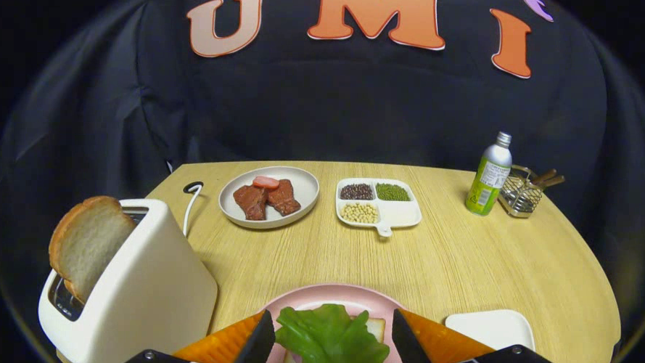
**Okay, the spot at (420,120) versus the table seen at (465,267): which one's closer to the camera? Reply in plain English.**
Of the spot at (420,120) and the table seen at (465,267), the one in front from the camera's view is the table seen at (465,267).

**I'd like the distance from the camera to the spot at (392,228). Use cm. Reply in plain English.**
The camera is separated from the spot at (392,228) by 39.1 cm.

**Which has the larger distance to the camera, the spot at (241,51) or the spot at (495,284)? Reply in plain English.**
As for the spot at (241,51) and the spot at (495,284), the farther away is the spot at (241,51).

**Judging from the image, how far is the table seen at (465,267) from the spot at (526,162) in cm? Reply in plain English.**
The real-world distance between the table seen at (465,267) and the spot at (526,162) is approximately 60.9 cm.

